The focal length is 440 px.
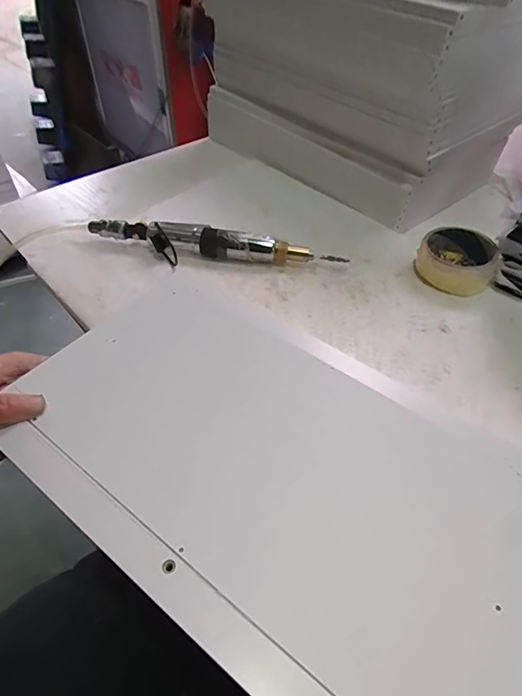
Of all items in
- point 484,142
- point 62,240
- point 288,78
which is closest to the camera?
point 62,240

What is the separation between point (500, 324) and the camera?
0.479 m

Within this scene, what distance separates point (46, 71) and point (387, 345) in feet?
7.824

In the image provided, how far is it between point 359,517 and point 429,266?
0.302m

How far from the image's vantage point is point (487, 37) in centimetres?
47.7

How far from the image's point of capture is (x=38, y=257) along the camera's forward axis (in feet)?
1.868

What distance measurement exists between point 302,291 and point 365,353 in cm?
11.2

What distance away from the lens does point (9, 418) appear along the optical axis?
352 mm

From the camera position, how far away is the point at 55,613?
1.331 feet

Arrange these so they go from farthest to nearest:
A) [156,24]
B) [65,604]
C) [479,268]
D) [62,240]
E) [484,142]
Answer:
[156,24] → [484,142] → [62,240] → [479,268] → [65,604]

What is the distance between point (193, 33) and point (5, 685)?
1.711 m

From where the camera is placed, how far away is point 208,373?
44.0 centimetres

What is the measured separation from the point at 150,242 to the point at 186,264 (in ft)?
0.185

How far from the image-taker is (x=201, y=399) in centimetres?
43.6

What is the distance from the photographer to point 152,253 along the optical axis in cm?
54.9

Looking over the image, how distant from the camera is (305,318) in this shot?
46.9 cm

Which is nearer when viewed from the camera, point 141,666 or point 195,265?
point 141,666

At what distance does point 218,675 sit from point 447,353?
36.0cm

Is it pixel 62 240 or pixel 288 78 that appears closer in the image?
pixel 62 240

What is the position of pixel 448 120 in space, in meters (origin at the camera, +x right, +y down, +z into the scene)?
(0.227, -0.274, 0.531)

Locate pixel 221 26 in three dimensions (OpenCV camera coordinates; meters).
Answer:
(-0.065, -0.520, 0.712)

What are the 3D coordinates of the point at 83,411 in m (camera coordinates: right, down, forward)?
(-0.167, 0.060, 0.415)

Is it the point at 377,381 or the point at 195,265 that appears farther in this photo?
the point at 195,265
